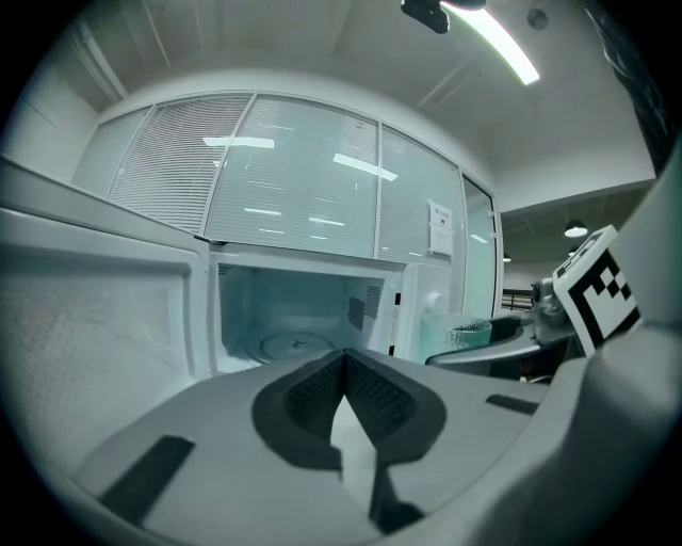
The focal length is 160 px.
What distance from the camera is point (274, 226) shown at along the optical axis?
861 mm

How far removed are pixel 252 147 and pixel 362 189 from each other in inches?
31.33

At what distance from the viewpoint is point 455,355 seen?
105 millimetres

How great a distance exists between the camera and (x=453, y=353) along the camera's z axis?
0.109m

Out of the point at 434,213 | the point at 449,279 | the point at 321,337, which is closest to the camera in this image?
the point at 449,279

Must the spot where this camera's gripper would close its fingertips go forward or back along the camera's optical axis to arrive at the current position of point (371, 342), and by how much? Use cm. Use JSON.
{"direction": "forward", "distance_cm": 19.3}

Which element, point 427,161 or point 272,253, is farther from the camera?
point 427,161

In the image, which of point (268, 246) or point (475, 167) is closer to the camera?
point (268, 246)

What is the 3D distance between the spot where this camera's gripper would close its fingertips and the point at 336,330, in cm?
39.9

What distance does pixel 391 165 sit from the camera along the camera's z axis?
3.661ft

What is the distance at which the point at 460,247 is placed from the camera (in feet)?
4.499

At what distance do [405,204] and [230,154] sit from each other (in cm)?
128.1

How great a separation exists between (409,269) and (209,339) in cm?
35.2

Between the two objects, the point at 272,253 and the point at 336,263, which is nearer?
the point at 272,253

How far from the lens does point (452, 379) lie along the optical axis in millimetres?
61

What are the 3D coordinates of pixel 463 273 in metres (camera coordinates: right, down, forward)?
(1.198, 0.012, 1.380)

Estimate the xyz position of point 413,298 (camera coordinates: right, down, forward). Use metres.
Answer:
(0.126, 0.045, 0.268)

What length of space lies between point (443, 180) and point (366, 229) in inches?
43.12

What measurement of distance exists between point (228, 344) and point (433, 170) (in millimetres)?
1871

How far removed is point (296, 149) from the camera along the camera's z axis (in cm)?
89.4

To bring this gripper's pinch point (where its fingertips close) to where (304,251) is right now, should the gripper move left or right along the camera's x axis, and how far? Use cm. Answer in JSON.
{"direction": "left", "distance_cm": 6.6}

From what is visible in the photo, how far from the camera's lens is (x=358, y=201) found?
1.022 m

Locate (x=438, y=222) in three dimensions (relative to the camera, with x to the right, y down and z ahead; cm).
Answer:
(84.5, -44.0, 125.9)

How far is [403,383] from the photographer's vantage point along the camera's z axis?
6.4 centimetres

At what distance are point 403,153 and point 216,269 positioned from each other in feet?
5.192

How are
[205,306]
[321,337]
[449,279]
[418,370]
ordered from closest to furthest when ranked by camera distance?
[418,370], [205,306], [449,279], [321,337]

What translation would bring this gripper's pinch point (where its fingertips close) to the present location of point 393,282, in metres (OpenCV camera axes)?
(0.086, -0.036, 0.177)
